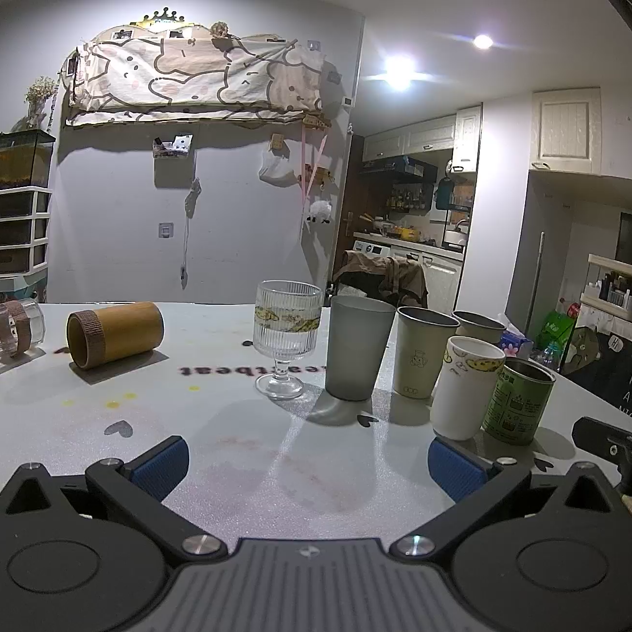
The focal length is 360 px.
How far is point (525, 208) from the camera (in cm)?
156.8
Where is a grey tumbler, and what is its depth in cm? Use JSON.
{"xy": [361, 323], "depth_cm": 38.5}
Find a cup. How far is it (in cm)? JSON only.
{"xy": [424, 330], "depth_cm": 40.9}
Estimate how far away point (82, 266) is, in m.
1.12
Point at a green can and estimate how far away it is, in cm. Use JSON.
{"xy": [523, 387], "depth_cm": 34.1}
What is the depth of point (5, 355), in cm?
37.7
